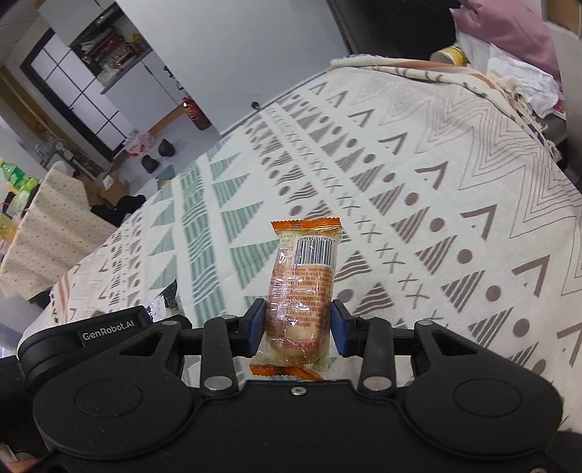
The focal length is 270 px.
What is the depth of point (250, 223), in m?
0.389
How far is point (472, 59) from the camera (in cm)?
31.4
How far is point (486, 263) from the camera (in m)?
0.213
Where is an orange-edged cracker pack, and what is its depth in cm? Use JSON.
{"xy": [294, 347], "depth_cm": 12.2}
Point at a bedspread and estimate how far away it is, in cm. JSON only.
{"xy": [459, 215], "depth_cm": 25.1}
